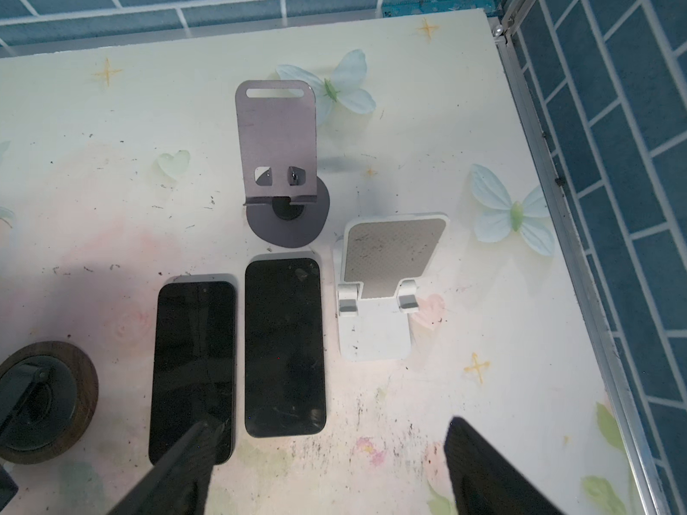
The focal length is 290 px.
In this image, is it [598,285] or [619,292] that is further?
[598,285]

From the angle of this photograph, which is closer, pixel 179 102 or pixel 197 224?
pixel 197 224

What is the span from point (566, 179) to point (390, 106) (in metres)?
0.246

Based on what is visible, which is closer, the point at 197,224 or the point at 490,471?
the point at 490,471

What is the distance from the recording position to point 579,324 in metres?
0.310

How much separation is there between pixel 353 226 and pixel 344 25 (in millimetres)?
318

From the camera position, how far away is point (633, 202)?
32.6 centimetres

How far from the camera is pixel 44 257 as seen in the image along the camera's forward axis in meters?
0.263

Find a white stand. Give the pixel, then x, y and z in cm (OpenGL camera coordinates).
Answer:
(388, 268), at (3.2, -0.8, -21.9)

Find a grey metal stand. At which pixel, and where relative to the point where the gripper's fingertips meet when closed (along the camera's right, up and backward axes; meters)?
(276, 142), offset (-0.046, 0.137, -0.132)

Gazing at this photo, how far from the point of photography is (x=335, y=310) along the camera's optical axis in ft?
0.923

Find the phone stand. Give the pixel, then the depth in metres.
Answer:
[36, 396], 0.222 metres

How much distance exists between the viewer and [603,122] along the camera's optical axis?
0.349m

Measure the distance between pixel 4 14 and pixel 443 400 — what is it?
0.615 meters

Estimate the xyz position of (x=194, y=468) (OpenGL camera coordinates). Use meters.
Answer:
(-0.042, -0.056, -0.077)

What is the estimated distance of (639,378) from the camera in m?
0.334

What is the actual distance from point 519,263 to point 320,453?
0.867ft

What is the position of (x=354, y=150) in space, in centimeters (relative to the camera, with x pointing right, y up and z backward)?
(1.1, 11.0, -32.9)

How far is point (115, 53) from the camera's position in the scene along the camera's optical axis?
1.075 feet

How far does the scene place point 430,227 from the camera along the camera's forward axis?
0.189 m
